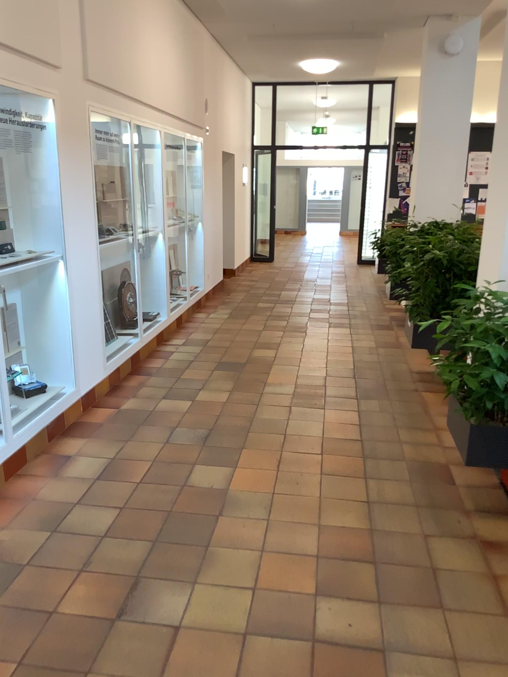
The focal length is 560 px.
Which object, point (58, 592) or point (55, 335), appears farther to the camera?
point (55, 335)

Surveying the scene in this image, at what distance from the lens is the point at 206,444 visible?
3.61 m

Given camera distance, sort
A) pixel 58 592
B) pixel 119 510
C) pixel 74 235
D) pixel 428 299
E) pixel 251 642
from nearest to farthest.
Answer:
pixel 251 642 < pixel 58 592 < pixel 119 510 < pixel 74 235 < pixel 428 299

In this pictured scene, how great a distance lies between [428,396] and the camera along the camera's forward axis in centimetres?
437

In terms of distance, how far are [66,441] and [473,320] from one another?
8.32ft

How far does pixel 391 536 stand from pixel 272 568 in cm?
62

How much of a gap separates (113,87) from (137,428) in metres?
2.63

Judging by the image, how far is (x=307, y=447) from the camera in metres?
3.57

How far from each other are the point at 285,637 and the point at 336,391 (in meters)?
2.56

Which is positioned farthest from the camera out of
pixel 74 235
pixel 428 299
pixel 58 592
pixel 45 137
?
pixel 428 299

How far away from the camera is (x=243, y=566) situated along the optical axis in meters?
2.47

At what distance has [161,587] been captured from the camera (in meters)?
2.33

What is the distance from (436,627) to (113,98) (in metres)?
4.09

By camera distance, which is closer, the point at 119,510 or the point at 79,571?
the point at 79,571

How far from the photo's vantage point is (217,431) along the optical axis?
3803mm

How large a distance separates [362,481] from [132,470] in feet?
4.34

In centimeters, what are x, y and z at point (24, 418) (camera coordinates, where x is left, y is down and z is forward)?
(144, 55, 353)

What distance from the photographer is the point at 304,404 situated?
13.9ft

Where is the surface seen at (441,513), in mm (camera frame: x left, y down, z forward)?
(-964, 929, 2861)

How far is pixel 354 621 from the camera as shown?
215 cm

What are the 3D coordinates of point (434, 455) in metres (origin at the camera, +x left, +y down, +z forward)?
(-1.12, 0.77, 3.47)

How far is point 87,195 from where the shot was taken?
154 inches

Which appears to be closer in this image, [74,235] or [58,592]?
[58,592]
